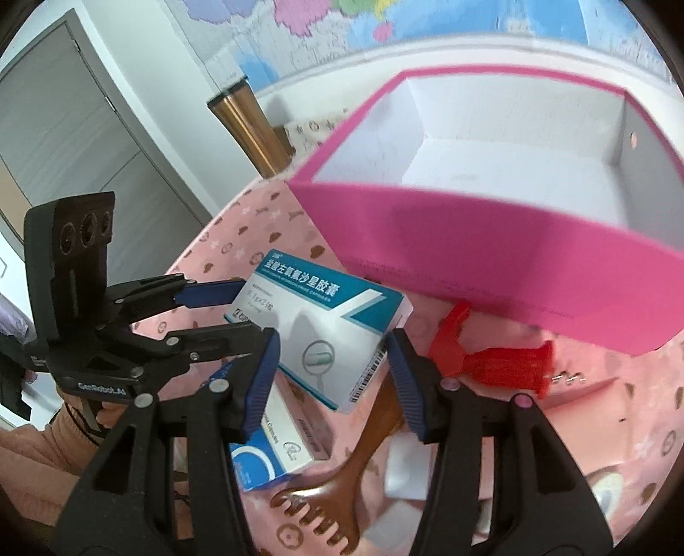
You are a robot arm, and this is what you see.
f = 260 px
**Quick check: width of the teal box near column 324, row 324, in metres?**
0.061 metres

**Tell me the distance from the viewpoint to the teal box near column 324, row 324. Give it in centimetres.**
13.0 centimetres

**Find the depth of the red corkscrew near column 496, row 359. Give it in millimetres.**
125 millimetres

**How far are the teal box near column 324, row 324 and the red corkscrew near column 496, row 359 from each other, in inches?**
4.0 inches

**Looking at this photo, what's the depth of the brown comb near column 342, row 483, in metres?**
0.123 metres

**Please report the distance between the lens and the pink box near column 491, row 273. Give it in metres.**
0.126 metres

